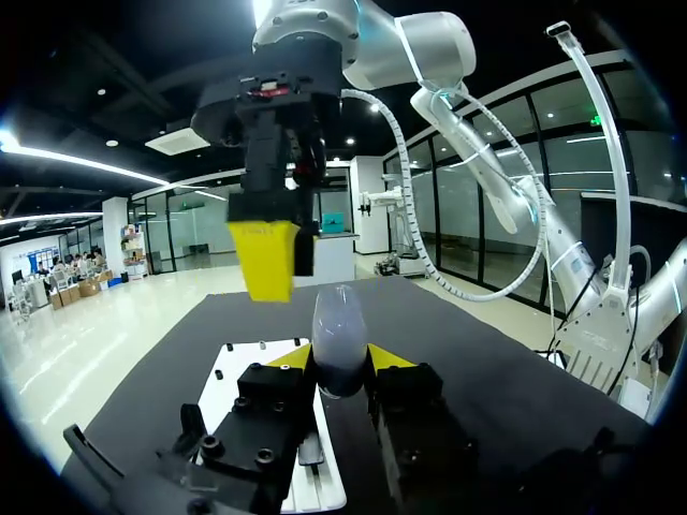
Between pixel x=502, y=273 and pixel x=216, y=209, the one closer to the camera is pixel x=502, y=273.
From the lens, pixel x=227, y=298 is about 0.63 meters away.
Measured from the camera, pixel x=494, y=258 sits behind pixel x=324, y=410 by 2.20 meters.
